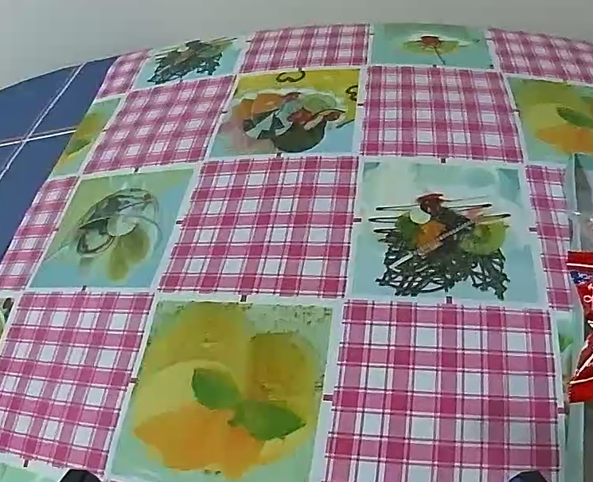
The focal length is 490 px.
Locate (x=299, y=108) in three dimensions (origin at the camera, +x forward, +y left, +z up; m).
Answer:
(0.403, -0.002, 0.112)

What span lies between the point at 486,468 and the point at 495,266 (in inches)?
4.87

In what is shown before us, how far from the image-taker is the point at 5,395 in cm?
28.1

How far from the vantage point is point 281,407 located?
24.7 cm

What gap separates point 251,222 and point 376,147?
109 millimetres

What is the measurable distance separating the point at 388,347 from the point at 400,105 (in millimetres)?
214

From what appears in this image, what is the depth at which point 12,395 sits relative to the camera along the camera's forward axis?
0.919ft

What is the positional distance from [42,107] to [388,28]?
40.5cm

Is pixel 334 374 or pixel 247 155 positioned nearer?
pixel 334 374

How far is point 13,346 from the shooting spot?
307mm

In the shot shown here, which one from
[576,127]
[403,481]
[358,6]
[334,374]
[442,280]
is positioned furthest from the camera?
[358,6]

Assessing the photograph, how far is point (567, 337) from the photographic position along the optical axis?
0.24m

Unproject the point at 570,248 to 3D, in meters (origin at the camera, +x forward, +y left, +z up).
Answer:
(0.259, -0.161, 0.002)

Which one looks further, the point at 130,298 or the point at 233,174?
the point at 233,174

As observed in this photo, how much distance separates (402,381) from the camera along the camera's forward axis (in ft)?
0.81

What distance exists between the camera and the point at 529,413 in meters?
0.22

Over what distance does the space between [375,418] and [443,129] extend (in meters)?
0.23

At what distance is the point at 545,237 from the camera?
0.953 feet

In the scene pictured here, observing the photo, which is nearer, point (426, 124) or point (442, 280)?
point (442, 280)

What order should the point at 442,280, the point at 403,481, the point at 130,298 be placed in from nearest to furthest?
the point at 403,481, the point at 442,280, the point at 130,298

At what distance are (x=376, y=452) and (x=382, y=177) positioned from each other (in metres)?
0.19

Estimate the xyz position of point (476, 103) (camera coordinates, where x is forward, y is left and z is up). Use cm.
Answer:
(37.5, -14.5, 11.8)

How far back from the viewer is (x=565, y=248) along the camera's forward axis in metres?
0.28
